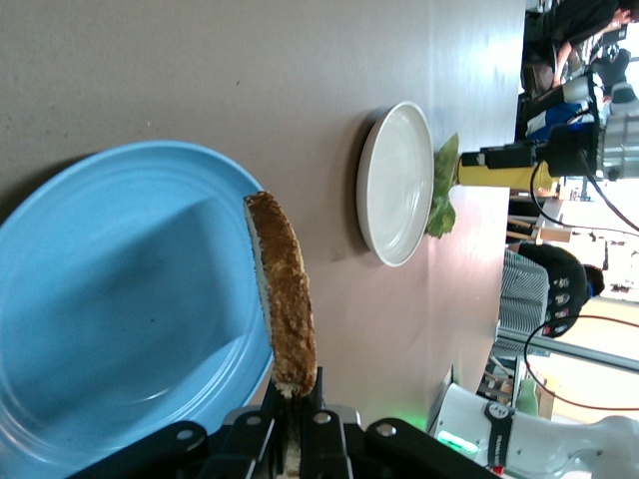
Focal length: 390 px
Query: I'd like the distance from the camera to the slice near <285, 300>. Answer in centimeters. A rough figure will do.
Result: roughly 13 centimeters
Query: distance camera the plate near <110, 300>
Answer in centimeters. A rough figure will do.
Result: roughly 21 centimeters
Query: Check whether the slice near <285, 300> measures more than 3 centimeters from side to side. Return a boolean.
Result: false
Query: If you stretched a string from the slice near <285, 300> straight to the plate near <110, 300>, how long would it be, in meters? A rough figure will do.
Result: roughly 0.13 meters
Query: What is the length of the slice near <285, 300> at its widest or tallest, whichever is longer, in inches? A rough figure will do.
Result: roughly 3 inches
